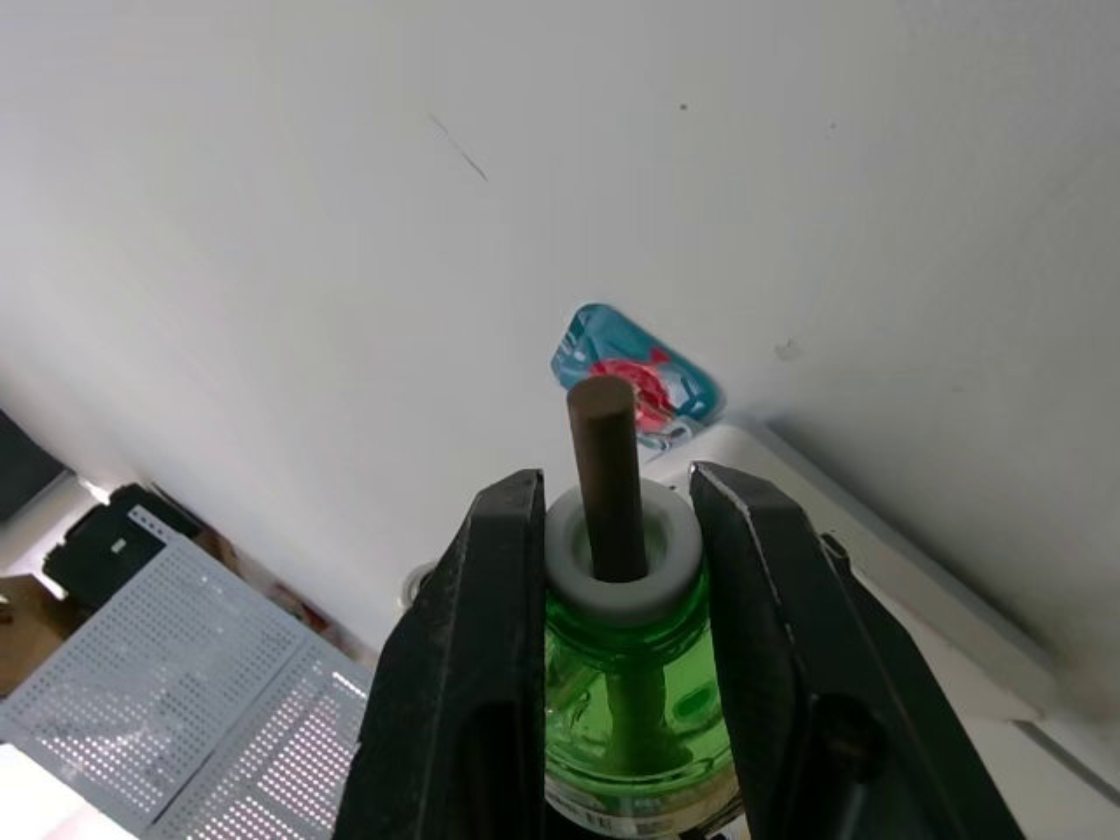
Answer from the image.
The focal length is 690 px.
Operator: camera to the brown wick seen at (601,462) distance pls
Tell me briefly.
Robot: The camera sees the brown wick seen at (601,462) at a depth of 8.1 centimetres.
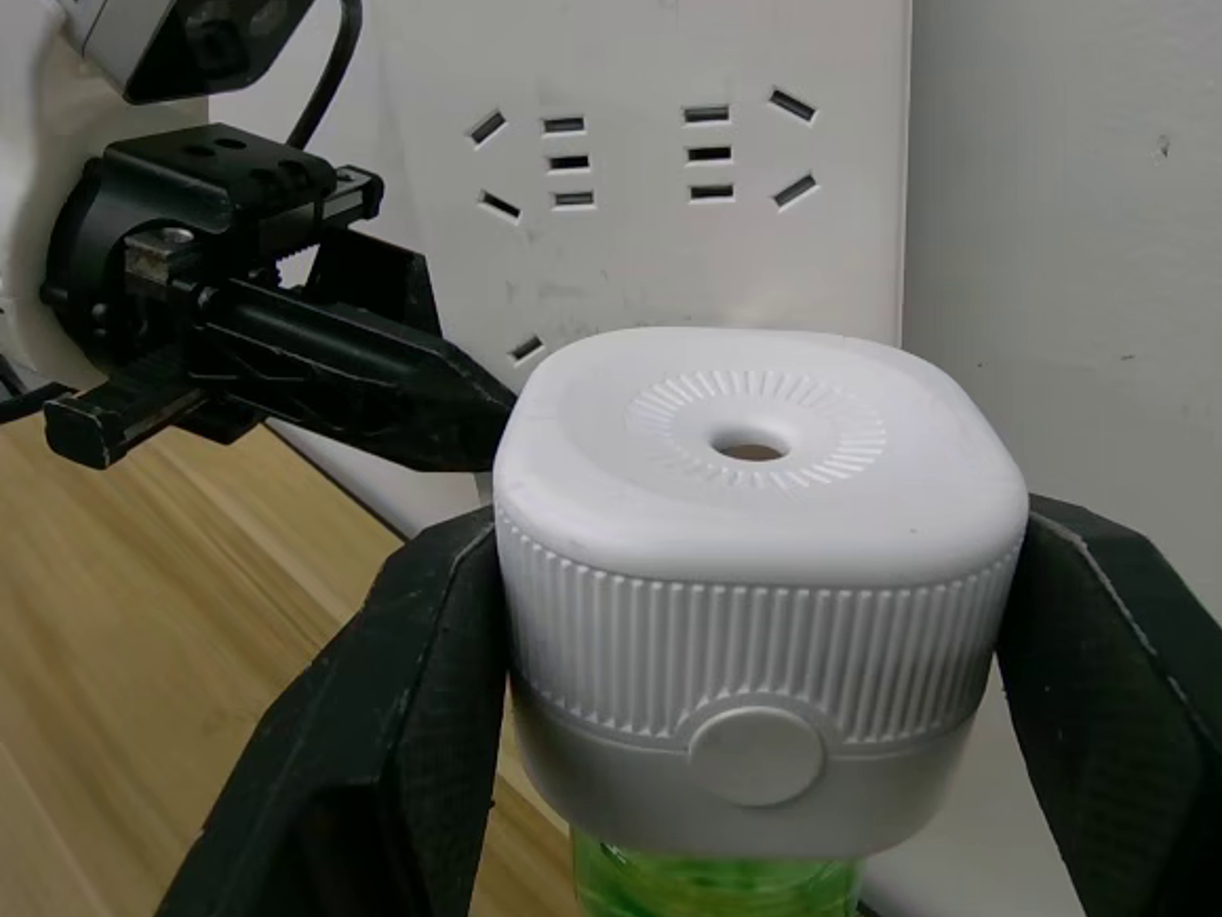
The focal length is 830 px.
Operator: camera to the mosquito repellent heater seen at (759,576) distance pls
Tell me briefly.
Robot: The camera sees the mosquito repellent heater seen at (759,576) at a depth of 7.2 centimetres.
